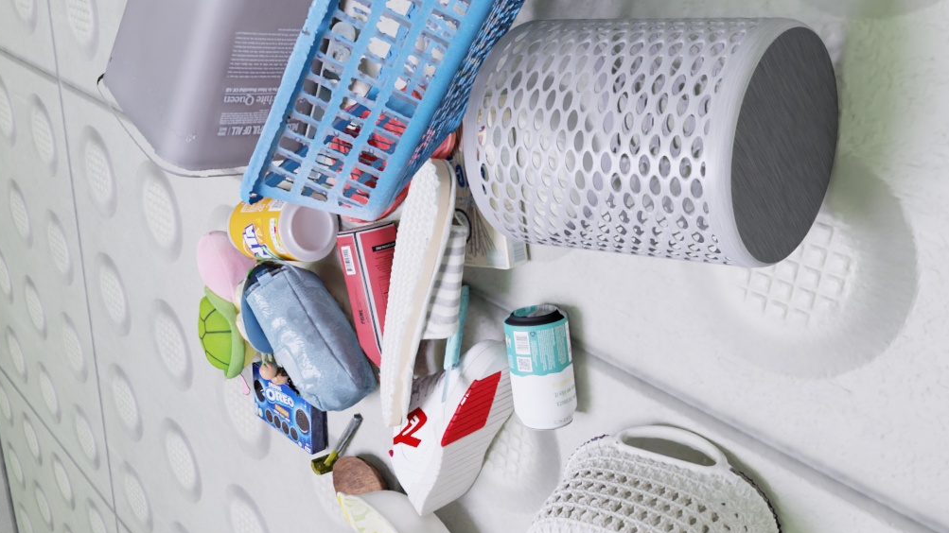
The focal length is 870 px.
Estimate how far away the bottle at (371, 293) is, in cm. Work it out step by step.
Opposite edges: (393, 220), (375, 366)
Physical size parallel to the image plane ≈ 15.5 cm
Size in pixels = √((393 − 375)² + (366 − 220)²) = 147 px
Depth = focal length × physical size / size in pixels = 870 × 15.5 / 147 = 91.7 cm
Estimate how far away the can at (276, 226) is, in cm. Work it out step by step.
Opposite edges: (228, 220), (335, 245)
Physical size parallel to the image plane ≈ 12.8 cm
Size in pixels = √((335 − 228)² + (245 − 220)²) = 110 px
Depth = focal length × physical size / size in pixels = 870 × 12.8 / 110 = 101.2 cm
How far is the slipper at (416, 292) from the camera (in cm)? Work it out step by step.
Opposite edges: (447, 160), (384, 423)
Physical size parallel to the image plane ≈ 25.0 cm
Size in pixels = √((447 − 384)² + (423 − 160)²) = 270 px
Depth = focal length × physical size / size in pixels = 870 × 25.0 / 270 = 80.6 cm
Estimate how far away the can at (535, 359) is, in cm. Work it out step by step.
Opposite edges: (534, 304), (548, 429)
Physical size parallel to the image plane ≈ 10.9 cm
Size in pixels = √((548 − 534)² + (429 − 304)²) = 126 px
Depth = focal length × physical size / size in pixels = 870 × 10.9 / 126 = 75.3 cm
